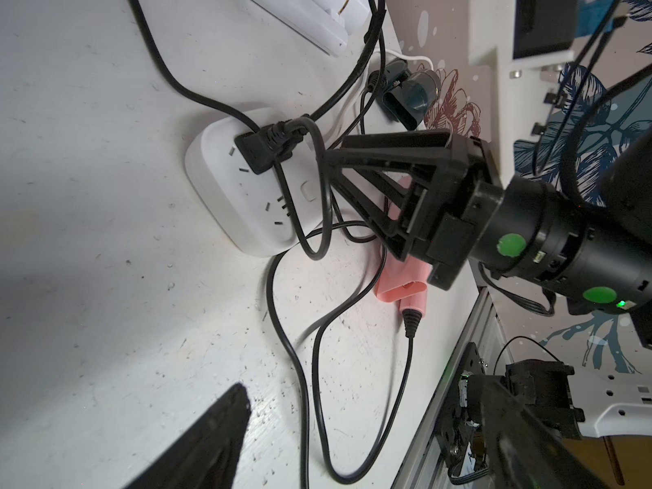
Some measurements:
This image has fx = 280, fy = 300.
Are my finger tips less than 0.3 metres off from the white power strip near (241, 196)? Answer in JSON.
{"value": true}

